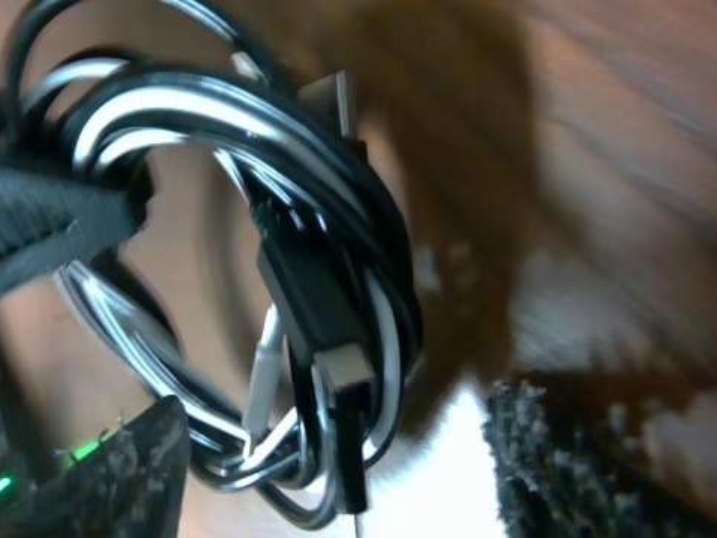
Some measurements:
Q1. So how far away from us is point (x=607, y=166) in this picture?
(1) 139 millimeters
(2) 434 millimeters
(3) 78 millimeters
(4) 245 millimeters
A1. 3

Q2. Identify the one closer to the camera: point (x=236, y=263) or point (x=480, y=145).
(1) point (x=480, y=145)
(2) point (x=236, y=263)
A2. 1

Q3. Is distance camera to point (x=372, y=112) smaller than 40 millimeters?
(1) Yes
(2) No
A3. 2

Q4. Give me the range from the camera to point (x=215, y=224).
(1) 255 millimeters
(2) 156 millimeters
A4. 2

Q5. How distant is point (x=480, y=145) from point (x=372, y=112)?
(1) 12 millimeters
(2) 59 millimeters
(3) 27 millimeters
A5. 3

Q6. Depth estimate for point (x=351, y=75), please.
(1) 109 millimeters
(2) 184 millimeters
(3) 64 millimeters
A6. 1

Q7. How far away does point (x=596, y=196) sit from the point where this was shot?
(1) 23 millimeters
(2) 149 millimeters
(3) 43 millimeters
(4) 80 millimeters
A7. 4

